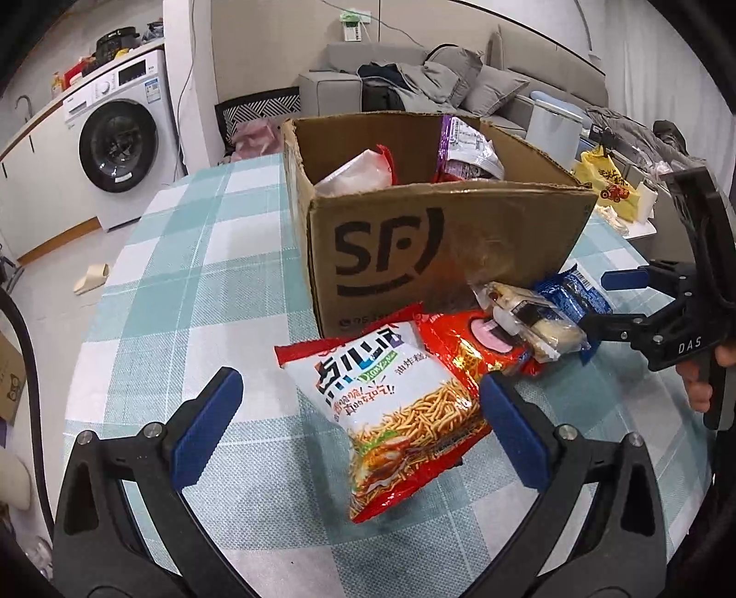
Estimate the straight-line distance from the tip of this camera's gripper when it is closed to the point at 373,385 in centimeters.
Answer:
1.5

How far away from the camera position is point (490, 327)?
0.178m

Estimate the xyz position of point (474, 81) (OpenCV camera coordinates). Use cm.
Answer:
(80.5, -147.0, 148.7)

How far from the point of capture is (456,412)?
0.116 metres

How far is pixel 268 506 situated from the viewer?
0.132 m

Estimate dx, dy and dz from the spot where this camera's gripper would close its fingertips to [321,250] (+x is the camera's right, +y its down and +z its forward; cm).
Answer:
(-2.1, -5.5, 1.9)

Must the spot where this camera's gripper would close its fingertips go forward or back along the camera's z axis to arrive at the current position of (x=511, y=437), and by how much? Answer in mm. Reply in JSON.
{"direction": "back", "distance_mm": 54}

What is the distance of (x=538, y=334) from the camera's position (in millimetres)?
156

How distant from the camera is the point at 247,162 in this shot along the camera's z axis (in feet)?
1.648

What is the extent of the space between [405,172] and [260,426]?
312 mm

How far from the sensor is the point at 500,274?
21.1 cm

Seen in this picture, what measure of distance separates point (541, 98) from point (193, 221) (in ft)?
9.659

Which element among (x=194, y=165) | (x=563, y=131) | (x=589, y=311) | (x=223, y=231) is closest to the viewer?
(x=589, y=311)

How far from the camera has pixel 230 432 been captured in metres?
0.166

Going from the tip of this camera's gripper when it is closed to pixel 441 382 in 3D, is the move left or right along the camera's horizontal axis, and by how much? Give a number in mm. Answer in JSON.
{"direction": "right", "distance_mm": 39}

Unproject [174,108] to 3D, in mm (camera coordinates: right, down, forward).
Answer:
(-1063, -1025, 1103)

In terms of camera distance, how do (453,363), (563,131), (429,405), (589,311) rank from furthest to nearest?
(563,131), (589,311), (453,363), (429,405)

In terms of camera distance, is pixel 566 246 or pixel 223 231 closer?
pixel 566 246

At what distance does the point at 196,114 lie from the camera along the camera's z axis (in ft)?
3.917

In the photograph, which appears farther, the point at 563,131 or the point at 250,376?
the point at 563,131

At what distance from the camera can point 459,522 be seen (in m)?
0.126

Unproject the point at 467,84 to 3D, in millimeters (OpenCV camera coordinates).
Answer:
(731, -1412, 1481)

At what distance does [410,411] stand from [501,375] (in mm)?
44

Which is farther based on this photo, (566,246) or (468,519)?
(566,246)

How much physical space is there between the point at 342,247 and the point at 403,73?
1874 millimetres

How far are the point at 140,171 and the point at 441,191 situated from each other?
5.965 ft

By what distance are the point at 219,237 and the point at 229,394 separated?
28.0 cm
